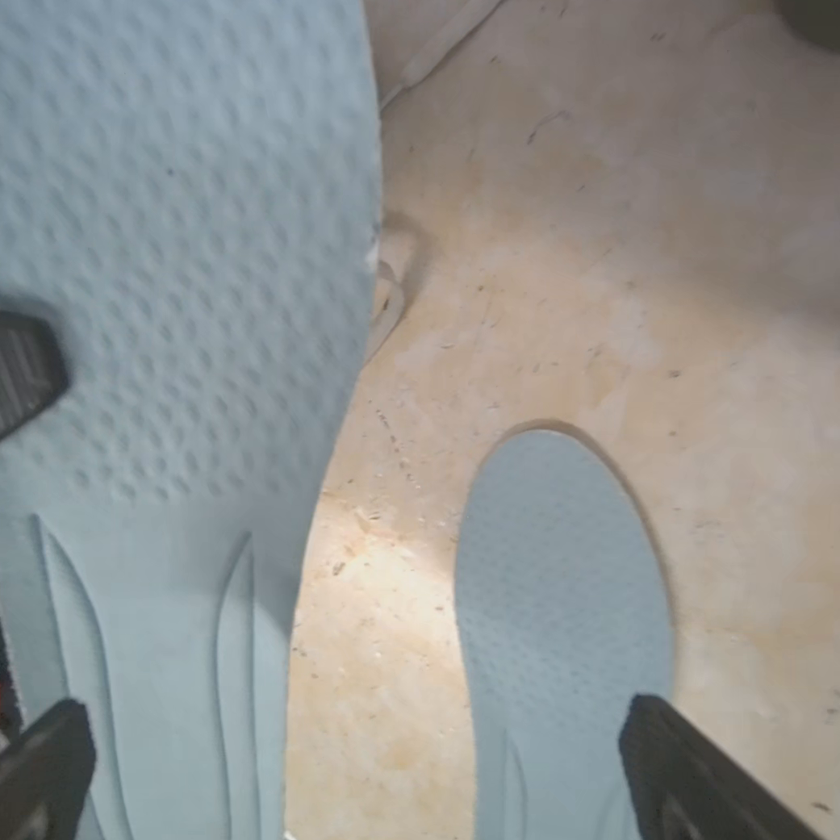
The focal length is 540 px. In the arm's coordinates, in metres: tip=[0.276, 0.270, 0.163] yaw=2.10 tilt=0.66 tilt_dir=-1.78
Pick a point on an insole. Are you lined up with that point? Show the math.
Insole: pixel (559, 586)
Going straight down, the gripper lands at: (545, 517)
Error right in the picture ≈ 0.006 m
Error up in the picture ≈ -0.025 m
Picture right, in the arm's axes = (cos(yaw), sin(yaw)) = (cos(2.10), sin(2.10)) = (-0.505, 0.863)
Picture up, in the arm's axes = (-sin(yaw), cos(yaw)) = (-0.863, -0.505)
Move = error right · picture right + error up · picture up = 0.006 · (-0.505, 0.863) + (-0.025) · (-0.863, -0.505) = (0.019, 0.018) m
New position = tip + move = (0.276, 0.270) + (0.019, 0.018) = (0.295, 0.288) m
Distance to move = √(0.019² + 0.018²) = 0.026 m
Lined up (within 0.02 m)? 0.026 ≥ 0.02, so no
